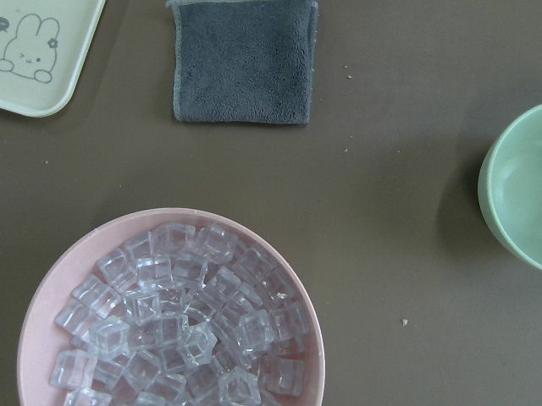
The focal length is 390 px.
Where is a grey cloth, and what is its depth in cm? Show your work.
Position in the image: (246, 51)
Opposite edges: (176, 62), (312, 62)
Size in the image = 312 - 176 = 136 px
True size: about 12.4 cm
Depth = focal length * true size / size in the image = 390 * 12.4 / 136 = 35.6 cm
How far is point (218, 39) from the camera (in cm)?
36.0
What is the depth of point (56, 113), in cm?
37.1
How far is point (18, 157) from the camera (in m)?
0.369
